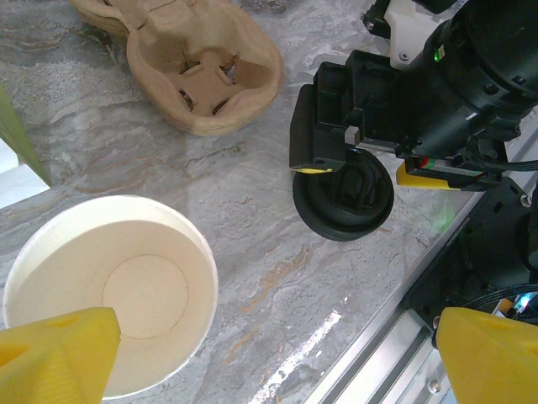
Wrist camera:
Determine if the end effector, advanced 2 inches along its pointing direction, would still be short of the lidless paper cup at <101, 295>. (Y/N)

Y

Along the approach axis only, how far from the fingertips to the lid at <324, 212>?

7.1 inches

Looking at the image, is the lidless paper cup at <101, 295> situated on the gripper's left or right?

left

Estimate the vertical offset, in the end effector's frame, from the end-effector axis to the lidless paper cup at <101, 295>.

3.6 inches down

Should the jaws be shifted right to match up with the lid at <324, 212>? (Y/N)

Y

